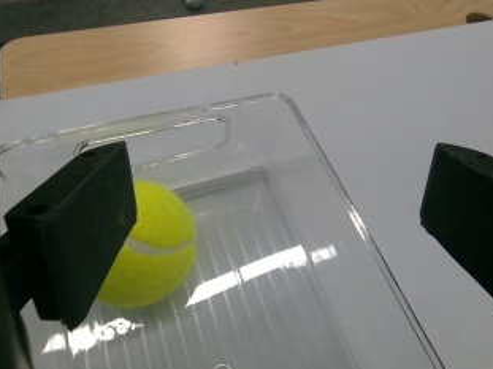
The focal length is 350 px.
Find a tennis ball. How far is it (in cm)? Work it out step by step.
Location: (154, 258)
Edge pixels: (136, 306), (174, 193)
Span in the image = √((174 - 136)² + (306 - 193)²) = 119 px
Real span ≈ 5.8 cm
Distance from the camera = focal length · real span / span in the image = 350 · 5.8 / 119 = 17.1 cm
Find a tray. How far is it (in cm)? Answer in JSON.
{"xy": [287, 309], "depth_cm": 20.9}
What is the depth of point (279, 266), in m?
0.222
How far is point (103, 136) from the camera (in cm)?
18.1
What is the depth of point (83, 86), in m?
0.309
